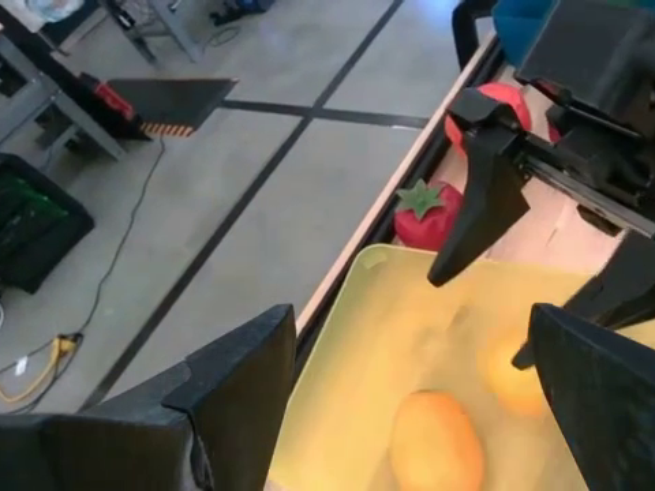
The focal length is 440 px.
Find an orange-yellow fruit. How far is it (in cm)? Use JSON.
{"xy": [438, 458], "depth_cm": 26.8}
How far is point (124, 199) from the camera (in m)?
2.306
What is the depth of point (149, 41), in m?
3.359
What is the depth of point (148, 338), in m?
1.694
